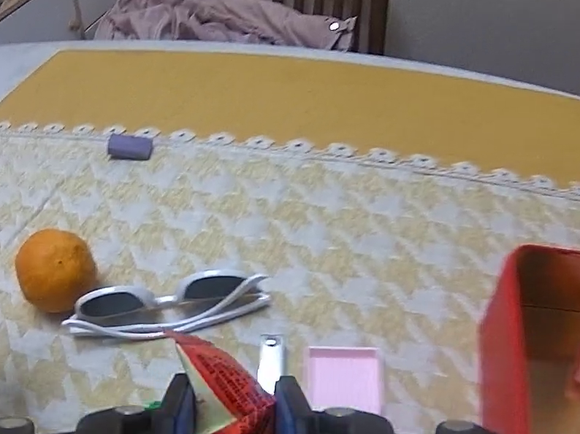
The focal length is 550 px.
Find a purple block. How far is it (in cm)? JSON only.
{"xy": [129, 146], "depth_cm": 45.9}
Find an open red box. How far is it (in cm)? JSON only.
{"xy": [503, 338], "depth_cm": 25.7}
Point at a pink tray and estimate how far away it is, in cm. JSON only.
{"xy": [342, 376], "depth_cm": 29.9}
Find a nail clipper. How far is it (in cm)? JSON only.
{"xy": [269, 358], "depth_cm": 30.7}
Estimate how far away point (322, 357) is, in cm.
30.9
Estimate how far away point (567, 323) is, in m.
0.30
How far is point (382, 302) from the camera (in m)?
0.34
